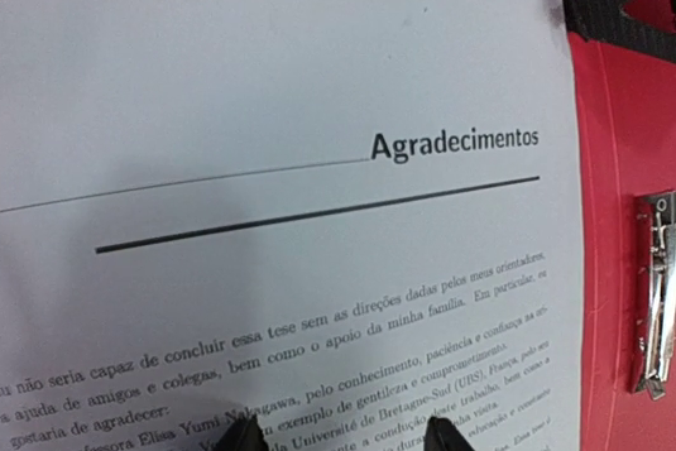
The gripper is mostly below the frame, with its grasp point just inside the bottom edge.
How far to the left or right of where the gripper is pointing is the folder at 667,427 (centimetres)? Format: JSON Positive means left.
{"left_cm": -18.5}
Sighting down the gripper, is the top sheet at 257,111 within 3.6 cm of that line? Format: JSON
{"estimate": false}
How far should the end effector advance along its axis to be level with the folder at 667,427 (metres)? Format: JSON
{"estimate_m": 0.047}
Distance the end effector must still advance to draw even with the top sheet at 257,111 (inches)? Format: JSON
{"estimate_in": 1.2}
